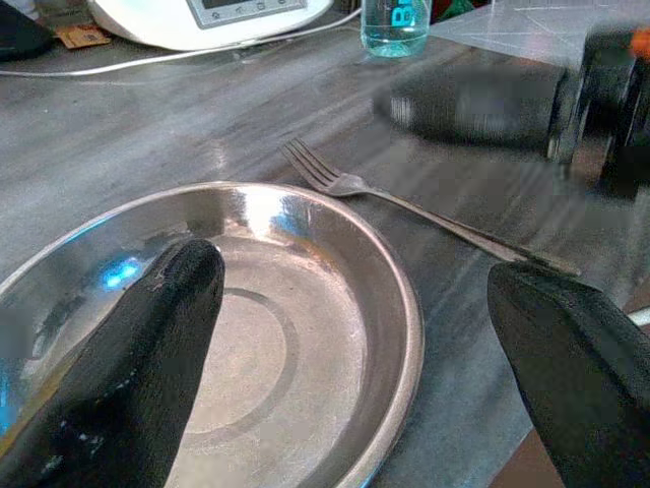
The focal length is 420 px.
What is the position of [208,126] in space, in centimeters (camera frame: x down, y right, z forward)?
(-9.3, -9.8, 32.9)

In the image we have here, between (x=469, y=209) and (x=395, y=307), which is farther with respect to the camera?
(x=469, y=209)

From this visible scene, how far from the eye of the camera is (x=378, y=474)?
14.2 centimetres

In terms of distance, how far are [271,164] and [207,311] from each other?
203 mm

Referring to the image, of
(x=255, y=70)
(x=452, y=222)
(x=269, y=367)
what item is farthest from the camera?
(x=255, y=70)

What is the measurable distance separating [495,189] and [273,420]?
0.613 ft

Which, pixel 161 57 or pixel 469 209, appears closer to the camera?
pixel 469 209

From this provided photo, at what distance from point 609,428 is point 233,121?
0.323m

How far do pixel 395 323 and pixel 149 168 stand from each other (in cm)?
21.7

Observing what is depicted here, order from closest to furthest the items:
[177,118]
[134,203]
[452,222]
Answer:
[134,203] < [452,222] < [177,118]

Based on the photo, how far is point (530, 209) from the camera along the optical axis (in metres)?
0.236

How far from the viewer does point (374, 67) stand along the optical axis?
405 millimetres

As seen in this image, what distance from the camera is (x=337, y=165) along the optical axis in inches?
10.86

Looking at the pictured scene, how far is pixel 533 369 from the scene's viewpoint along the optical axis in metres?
0.081

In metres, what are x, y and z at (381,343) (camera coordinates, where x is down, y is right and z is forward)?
(0.039, 0.020, 0.160)

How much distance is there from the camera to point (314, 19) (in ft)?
1.539

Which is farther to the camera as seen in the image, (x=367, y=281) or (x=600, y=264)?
(x=600, y=264)

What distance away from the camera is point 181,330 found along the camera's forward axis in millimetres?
73

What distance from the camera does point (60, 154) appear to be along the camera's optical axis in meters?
0.307

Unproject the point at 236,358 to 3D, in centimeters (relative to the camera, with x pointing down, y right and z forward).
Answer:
(4.8, -3.9, 17.1)

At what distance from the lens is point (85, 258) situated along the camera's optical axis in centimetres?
18.5

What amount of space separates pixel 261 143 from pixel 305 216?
4.97 inches

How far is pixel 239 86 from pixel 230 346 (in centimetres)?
28.7
